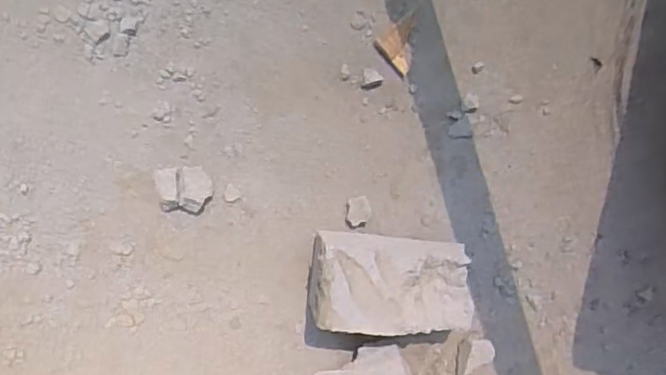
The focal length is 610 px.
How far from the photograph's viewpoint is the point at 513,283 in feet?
1.802

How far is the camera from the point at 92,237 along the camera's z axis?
488 millimetres

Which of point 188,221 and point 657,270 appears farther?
point 657,270

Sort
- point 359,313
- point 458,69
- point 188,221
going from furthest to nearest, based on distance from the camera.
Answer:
point 458,69, point 188,221, point 359,313

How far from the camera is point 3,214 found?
1.556ft

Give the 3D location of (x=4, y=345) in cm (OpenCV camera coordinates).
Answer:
(-25.5, 12.3, 47.0)

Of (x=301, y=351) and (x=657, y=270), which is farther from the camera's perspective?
(x=657, y=270)

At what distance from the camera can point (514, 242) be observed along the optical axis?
0.552 metres

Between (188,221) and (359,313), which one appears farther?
(188,221)

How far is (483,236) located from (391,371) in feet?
0.487

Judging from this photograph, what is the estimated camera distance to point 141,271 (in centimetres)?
49.0

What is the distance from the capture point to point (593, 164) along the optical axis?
573 millimetres

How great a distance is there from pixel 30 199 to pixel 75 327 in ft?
0.351

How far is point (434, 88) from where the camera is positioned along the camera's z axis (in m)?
0.548

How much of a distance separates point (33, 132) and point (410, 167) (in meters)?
0.314

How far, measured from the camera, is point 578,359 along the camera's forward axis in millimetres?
563

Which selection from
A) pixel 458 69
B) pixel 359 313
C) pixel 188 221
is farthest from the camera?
pixel 458 69

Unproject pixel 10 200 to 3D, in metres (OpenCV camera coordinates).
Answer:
(-0.253, 0.010, 0.477)

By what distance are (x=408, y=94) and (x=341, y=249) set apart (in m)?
0.173

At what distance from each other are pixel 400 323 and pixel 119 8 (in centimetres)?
33.6

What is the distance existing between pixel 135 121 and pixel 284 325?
8.22 inches

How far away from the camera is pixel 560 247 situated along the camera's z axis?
561 millimetres

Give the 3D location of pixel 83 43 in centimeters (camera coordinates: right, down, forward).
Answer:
(-20.2, -11.6, 49.4)
